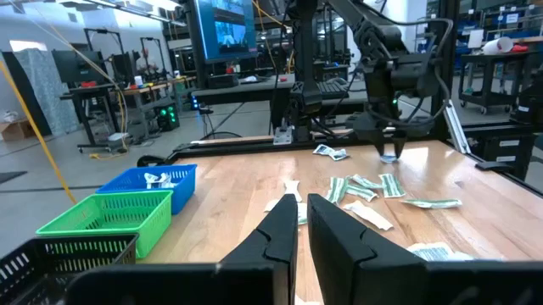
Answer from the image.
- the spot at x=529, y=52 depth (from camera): 287.7 centimetres
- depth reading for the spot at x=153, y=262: 37.0 centimetres
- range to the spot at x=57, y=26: 373.9 centimetres
